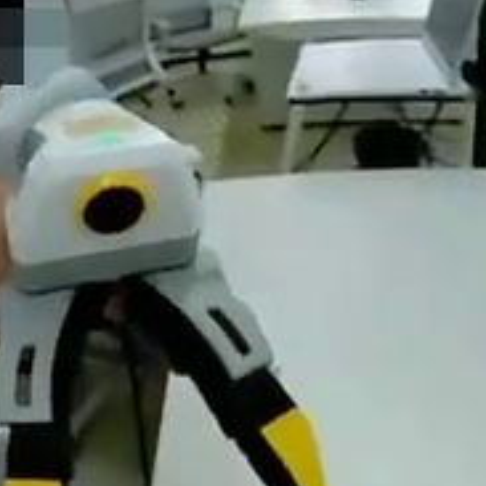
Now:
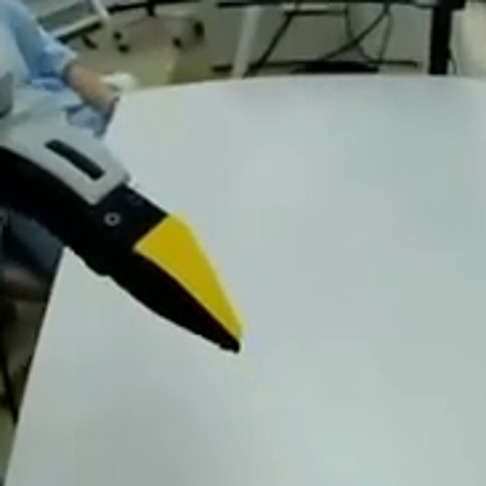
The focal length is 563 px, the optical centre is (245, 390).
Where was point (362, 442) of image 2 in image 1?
out of view
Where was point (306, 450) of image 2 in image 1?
out of view
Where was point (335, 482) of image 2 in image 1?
out of view
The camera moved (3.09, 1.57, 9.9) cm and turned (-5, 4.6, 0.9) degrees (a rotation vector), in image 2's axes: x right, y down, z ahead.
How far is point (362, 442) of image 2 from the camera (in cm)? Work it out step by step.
Same point in image 1: out of view, so can't triangulate
Depth by eye ≈ 29.1 cm
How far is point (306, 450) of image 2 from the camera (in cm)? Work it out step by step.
Same point in image 1: out of view, so can't triangulate
Depth by eye ≈ 29.1 cm
